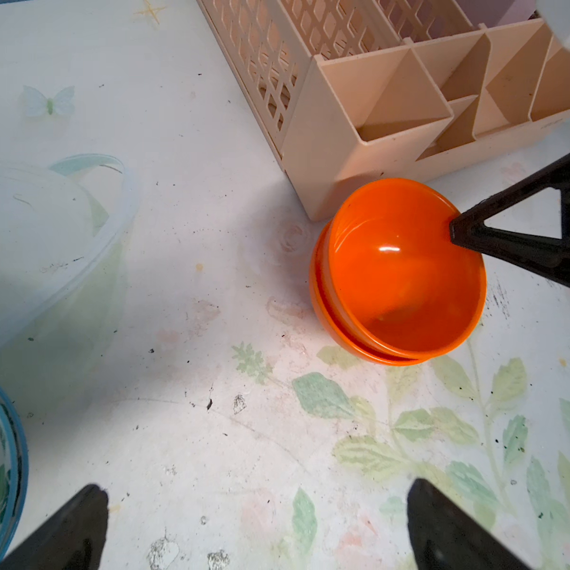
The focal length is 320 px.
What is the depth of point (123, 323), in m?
0.235
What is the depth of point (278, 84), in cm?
25.8
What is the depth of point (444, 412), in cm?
26.7
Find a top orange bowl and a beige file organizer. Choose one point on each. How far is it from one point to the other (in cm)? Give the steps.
Top orange bowl: pixel (406, 281), depth ≈ 23.8 cm
Beige file organizer: pixel (371, 105), depth ≈ 25.5 cm
Difference across the image ≈ 13.4 cm
Depth difference = 25.5 − 23.8 = 1.7 cm
Distance = √(difference across the image² + depth difference²) = √(13.4² + 1.7²) = 13.5 cm
